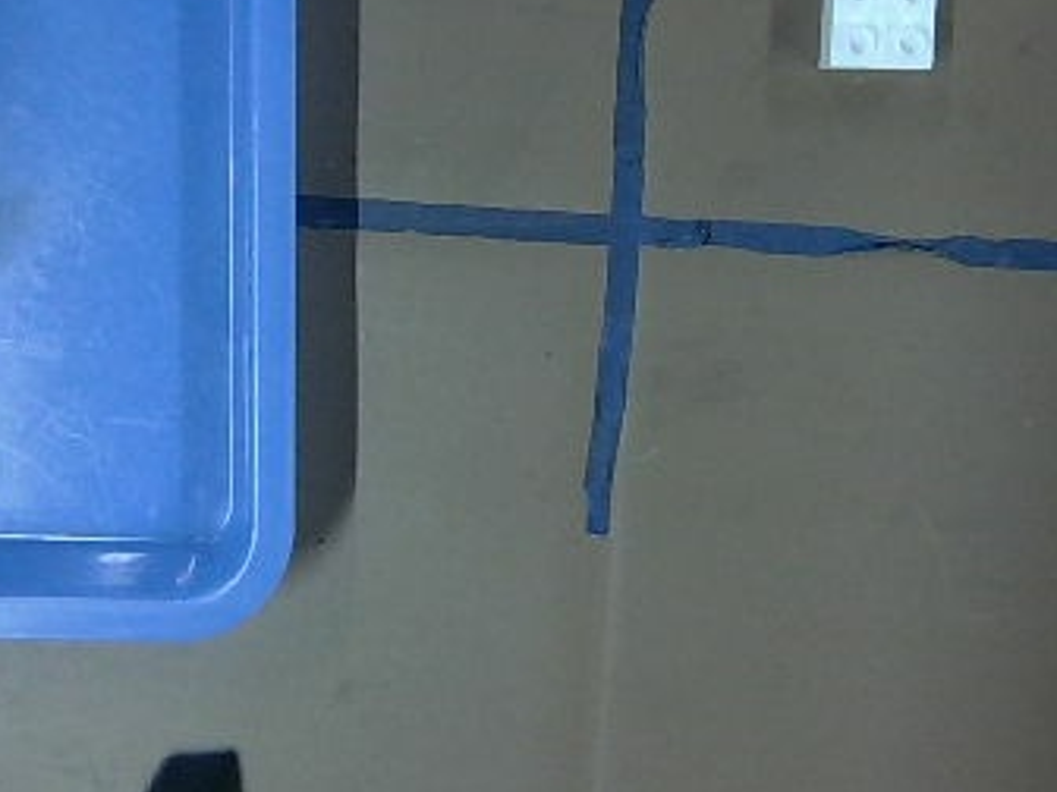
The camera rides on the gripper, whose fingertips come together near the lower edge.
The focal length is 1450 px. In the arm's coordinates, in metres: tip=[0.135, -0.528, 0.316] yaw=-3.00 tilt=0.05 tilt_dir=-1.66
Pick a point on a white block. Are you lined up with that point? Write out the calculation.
White block: pixel (876, 29)
Spot straight below the gripper: (603, 380)
Error right in the image ≈ 0.085 m
Error up in the image ≈ 0.111 m
Image right, in the arm's axes = (cos(yaw), sin(yaw)) = (cos(-3.00), sin(-3.00)) = (-0.990, -0.141)
Image up, in the arm's axes = (-sin(yaw), cos(yaw)) = (0.141, -0.990)
Move = error right × image right + error up × image up = 0.085 × (-0.990, -0.141) + 0.111 × (0.141, -0.990) = (-0.068, -0.122) m
Target = tip + move = (0.135, -0.528) + (-0.068, -0.122) = (0.067, -0.650) m
Length of the move = √((-0.068)² + (-0.122)²) = 0.140 m
Lined up (within 0.02 m)? 0.140 ≥ 0.02, so no
